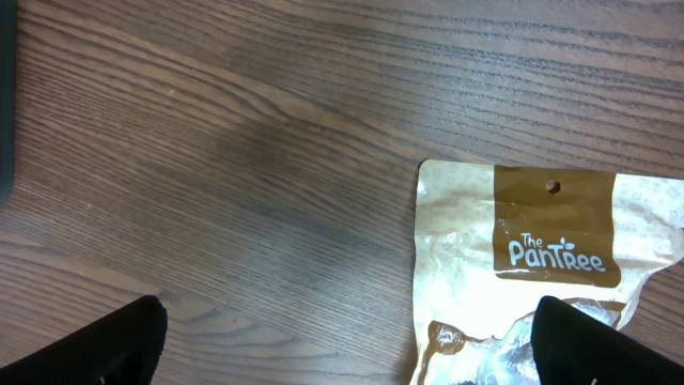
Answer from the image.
> Can you tell how far pixel (618, 46) is from the camera?
[A] 269 mm [B] 183 mm
B
> depth of pixel (87, 318)
[A] 106 mm [B] 417 mm [C] 264 mm [D] 167 mm
C
> Estimate the distance that separates pixel (618, 46) and pixel (295, 320).
[A] 255 mm [B] 165 mm
A
> How far does the camera sit from pixel (295, 320)?
[A] 247 mm [B] 386 mm
A
> Pixel (459, 320) is how far from the camera?
[A] 146 mm [B] 379 mm [C] 235 mm [D] 90 mm
C
> Determine whether pixel (631, 86) is positioned at a distance of less than 400 mm from the camera.
[A] Yes [B] No
A
